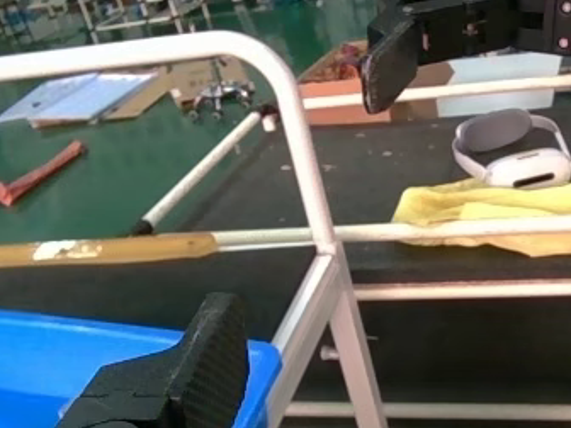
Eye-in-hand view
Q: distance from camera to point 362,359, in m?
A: around 0.89 meters
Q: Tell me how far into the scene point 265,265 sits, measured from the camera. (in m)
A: around 0.81 meters
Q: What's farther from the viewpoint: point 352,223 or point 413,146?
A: point 413,146
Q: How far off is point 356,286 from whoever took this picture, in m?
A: around 1.21 meters
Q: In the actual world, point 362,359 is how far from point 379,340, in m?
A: around 0.77 meters
